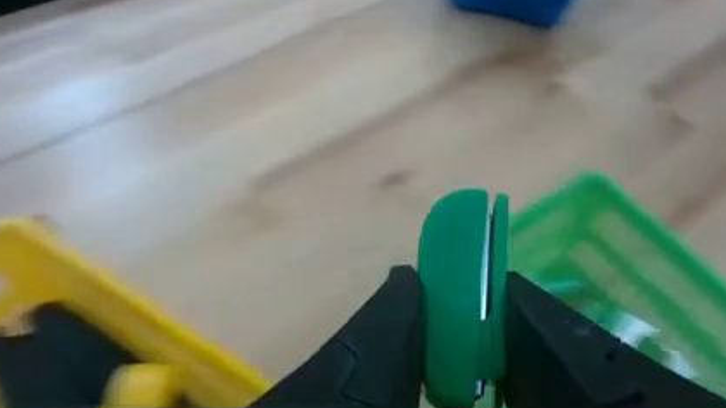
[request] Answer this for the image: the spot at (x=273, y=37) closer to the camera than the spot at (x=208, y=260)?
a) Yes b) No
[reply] b)
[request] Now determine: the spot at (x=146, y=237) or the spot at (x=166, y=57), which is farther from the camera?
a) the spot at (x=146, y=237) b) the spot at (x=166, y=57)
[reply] b)
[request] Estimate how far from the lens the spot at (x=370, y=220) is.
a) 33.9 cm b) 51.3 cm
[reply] a)
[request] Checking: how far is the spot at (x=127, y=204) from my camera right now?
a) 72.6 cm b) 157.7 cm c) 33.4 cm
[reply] c)
